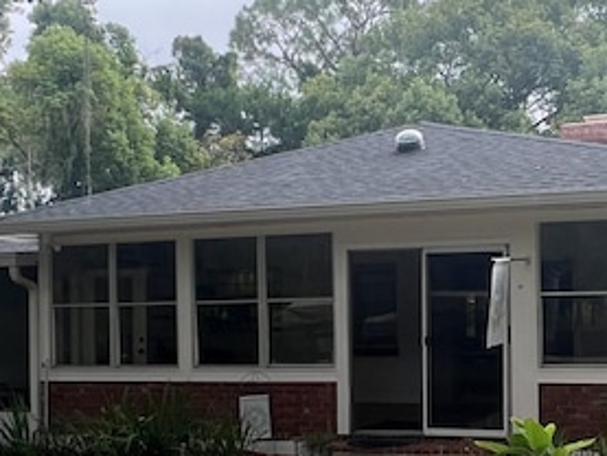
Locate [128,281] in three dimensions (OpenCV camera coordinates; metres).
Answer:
(-1.98, 0.64, 11.01)

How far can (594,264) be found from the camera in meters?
8.69

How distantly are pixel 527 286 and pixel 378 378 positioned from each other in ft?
11.8

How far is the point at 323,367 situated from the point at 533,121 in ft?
74.6

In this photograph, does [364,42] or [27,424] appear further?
[364,42]

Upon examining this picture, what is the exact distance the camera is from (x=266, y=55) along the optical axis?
3900cm

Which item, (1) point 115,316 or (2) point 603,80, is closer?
(1) point 115,316

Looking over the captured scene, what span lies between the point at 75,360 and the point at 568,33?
23.6 meters

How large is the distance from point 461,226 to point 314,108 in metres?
23.1

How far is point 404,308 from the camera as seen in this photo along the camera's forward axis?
1169 centimetres

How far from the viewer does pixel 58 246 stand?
37.1ft

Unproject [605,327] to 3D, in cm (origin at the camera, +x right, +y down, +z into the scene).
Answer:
(290, 95, 860)

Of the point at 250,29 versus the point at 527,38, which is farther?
the point at 250,29

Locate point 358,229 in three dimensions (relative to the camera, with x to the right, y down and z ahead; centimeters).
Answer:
(58, 2, 975)

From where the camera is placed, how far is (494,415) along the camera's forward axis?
9.39m

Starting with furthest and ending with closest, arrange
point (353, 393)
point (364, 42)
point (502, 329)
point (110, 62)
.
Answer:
1. point (364, 42)
2. point (110, 62)
3. point (353, 393)
4. point (502, 329)

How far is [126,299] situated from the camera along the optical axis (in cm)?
1098

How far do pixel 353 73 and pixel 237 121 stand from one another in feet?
14.9

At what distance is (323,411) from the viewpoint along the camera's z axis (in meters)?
9.70

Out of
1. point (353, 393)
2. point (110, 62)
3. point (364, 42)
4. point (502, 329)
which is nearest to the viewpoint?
point (502, 329)

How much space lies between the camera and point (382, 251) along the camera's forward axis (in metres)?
9.72

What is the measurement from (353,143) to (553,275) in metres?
4.77

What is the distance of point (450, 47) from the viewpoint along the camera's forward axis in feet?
104
